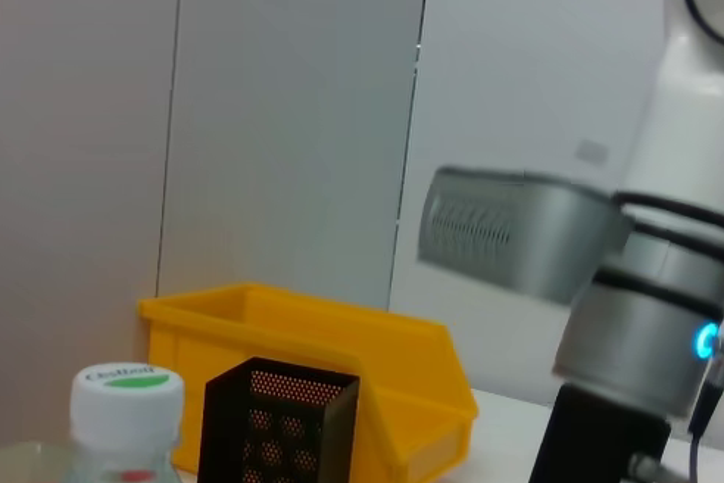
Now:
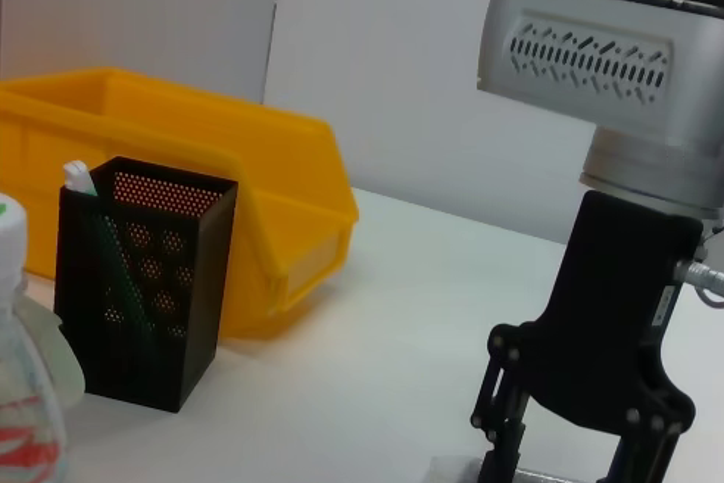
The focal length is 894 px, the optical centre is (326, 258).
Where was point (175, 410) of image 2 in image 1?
out of view
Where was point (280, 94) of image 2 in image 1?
[404, 304]
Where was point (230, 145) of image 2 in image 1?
[355, 347]
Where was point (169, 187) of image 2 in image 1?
[299, 383]
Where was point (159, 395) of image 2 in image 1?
out of view
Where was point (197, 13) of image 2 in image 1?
[327, 234]
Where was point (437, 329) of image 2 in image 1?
out of view
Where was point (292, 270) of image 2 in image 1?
[412, 461]
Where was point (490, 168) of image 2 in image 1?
hidden
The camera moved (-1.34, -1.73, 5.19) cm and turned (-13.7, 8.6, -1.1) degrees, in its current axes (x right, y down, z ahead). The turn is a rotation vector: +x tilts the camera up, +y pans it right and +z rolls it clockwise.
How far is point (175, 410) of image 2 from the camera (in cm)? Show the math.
Same point in image 1: out of view, so can't triangulate
Estimated depth ≈ 46.7 cm
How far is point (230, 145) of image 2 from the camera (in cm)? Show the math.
Same point in image 1: (355, 347)
Lens distortion: small
With the camera's turn undone = (355, 347) rotated by (13.7, -8.6, 1.1) degrees = (220, 131)
Shift in y = 131 − 145 = -14 px
Pixels from centre = 131 − 258 = -127 px
Depth = (focal length × move down − pixels from centre × move ahead) ÷ shift = (894 × (-1.73) − (-127) × 5.19) ÷ (-14) = (-1546.62 − (-659.13)) ÷ (-14) = -887.49 ÷ (-14) = 63.4 cm
